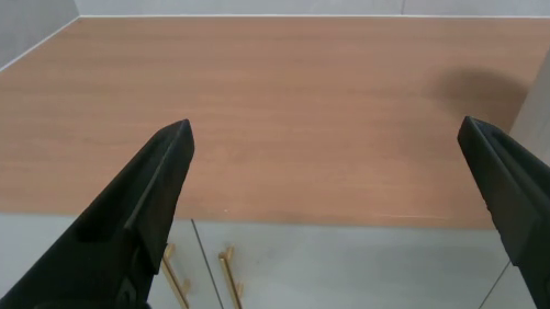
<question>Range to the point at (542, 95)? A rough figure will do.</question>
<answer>14 in</answer>
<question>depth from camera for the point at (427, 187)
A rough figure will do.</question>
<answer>15 in</answer>
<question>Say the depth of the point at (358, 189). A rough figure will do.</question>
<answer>16 in</answer>
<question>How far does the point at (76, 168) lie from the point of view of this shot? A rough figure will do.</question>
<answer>18 in</answer>
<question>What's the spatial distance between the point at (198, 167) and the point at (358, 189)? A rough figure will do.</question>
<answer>8 in</answer>
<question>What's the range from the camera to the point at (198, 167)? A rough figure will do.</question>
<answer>18 in</answer>
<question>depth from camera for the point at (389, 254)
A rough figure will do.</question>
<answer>16 in</answer>
